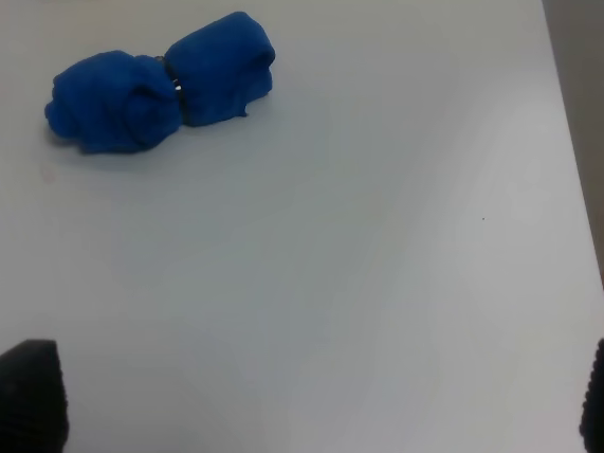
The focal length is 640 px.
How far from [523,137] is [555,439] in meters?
0.24

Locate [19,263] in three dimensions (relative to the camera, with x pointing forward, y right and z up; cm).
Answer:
(41.6, -17.9, -2.3)

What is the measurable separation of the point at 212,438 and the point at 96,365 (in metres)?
0.08

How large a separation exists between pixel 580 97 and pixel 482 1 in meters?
0.29

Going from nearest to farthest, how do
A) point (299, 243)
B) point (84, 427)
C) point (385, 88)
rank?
point (84, 427)
point (299, 243)
point (385, 88)

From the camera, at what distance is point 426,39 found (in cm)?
56.9

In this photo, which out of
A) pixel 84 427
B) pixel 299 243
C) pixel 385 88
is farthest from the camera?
pixel 385 88

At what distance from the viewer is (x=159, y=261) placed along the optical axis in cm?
42.2

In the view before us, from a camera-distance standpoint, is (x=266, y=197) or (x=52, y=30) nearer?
(x=266, y=197)

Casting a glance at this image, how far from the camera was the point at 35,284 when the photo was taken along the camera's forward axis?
1.340 feet

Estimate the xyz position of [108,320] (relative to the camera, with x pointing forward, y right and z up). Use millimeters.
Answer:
(396, -117, -57)

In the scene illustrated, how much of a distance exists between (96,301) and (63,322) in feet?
0.07

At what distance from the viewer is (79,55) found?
1.734ft

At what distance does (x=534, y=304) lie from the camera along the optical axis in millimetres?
417

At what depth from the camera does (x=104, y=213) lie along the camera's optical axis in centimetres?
44.2

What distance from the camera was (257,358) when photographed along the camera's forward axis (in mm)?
386

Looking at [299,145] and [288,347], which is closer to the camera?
[288,347]

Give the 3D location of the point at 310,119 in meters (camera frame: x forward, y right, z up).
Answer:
(0.503, 0.007, 0.084)

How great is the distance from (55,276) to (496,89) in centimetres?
37.0

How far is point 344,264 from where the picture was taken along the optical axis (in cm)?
42.7

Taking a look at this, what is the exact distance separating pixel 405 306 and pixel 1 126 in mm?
319

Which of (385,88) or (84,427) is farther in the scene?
(385,88)

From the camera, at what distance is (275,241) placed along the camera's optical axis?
0.43 meters
